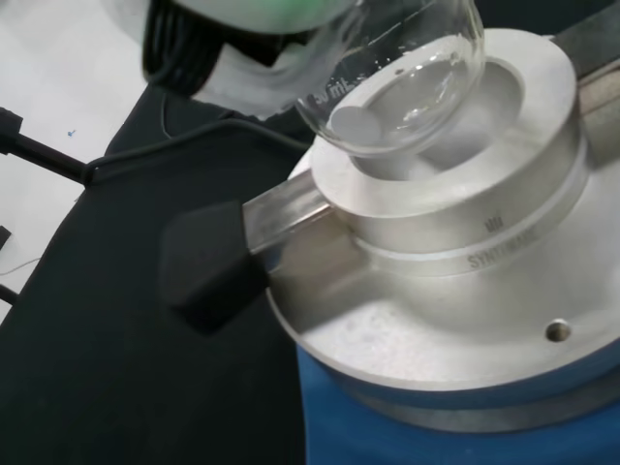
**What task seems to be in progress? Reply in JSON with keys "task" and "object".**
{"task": "placing glassware into or lifting it out of a round metal holder", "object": "clear round-bottomed glass vessel"}

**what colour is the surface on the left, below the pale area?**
black or very dark

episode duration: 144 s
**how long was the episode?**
144 s

**The point at (272, 229) — depth? (in m) Use a full sentence.**
Relative to the camera, the point at (272, 229) sits at a depth of 0.183 metres.

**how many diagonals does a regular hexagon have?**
A regular hexagon has 9 diagonals.

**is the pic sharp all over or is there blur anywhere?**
It's a bit soft overall, and the black piece left of centre is clearly blurred.

